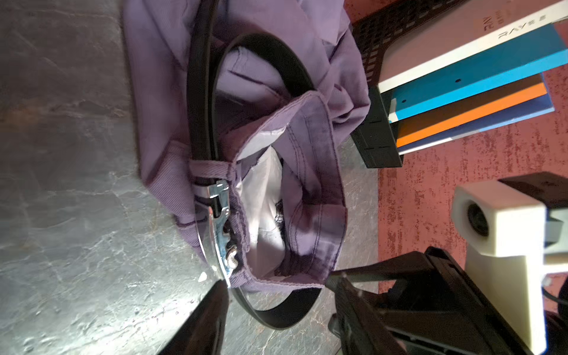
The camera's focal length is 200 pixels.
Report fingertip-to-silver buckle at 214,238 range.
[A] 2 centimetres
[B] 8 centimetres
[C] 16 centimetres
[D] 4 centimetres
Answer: B
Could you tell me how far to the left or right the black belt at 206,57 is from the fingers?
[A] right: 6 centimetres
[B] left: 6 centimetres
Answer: B
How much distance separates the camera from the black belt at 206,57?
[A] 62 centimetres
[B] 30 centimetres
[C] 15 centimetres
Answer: C
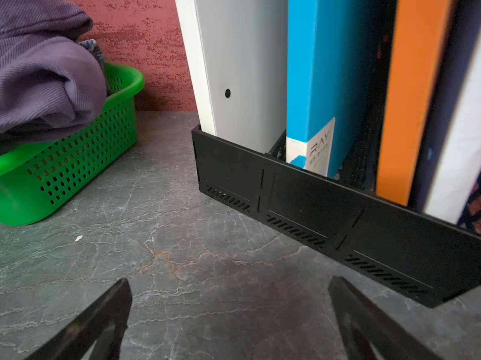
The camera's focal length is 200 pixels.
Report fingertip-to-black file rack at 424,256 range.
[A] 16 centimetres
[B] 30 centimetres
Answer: A
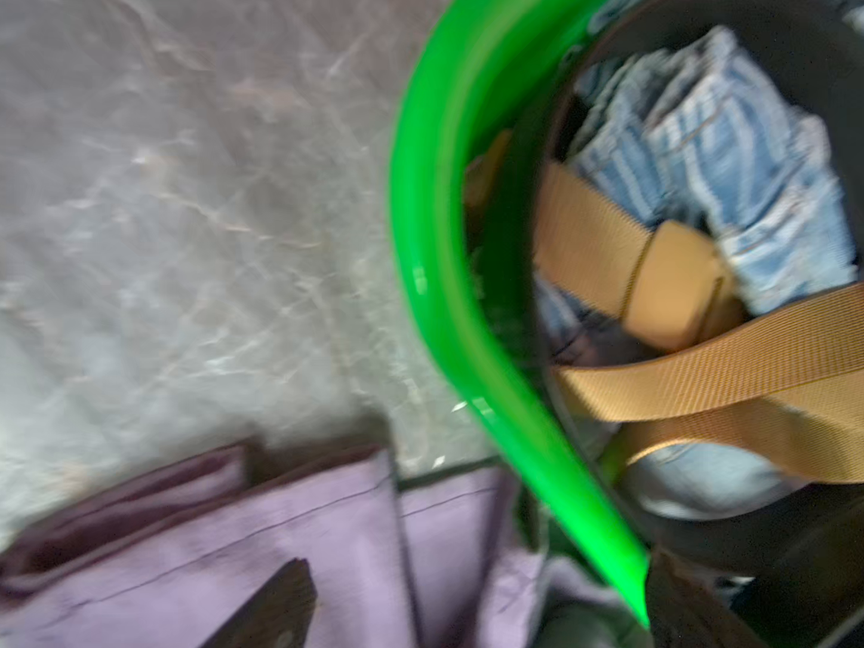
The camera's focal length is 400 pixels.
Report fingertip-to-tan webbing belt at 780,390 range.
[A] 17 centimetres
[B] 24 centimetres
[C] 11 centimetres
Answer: A
